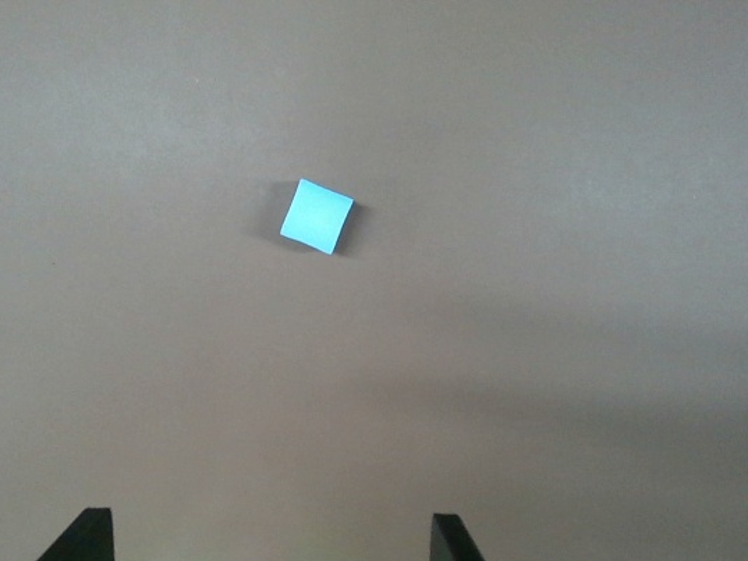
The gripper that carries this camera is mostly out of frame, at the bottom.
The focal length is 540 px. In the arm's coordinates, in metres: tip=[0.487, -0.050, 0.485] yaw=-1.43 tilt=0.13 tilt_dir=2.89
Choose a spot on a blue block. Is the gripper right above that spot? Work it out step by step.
Blue block: pixel (319, 209)
Going straight down, the gripper lands at: (317, 308)
Offset right in the picture: about 0.006 m
Offset up in the picture: about 0.113 m
Picture right, in the arm's axes = (cos(yaw), sin(yaw)) = (cos(-1.43), sin(-1.43)) = (0.140, -0.990)
Picture up, in the arm's axes = (-sin(yaw), cos(yaw)) = (0.990, 0.140)
Move = offset right * picture right + offset up * picture up = 0.006 * (0.140, -0.990) + 0.113 * (0.990, 0.140) = (0.113, 0.010) m
New position = tip + move = (0.487, -0.050) + (0.113, 0.010) = (0.600, -0.040) m
Length of the move = sqrt(0.113^2 + 0.010^2) = 0.113 m
Lined up (within 0.02 m)? 0.113 >= 0.02, so no
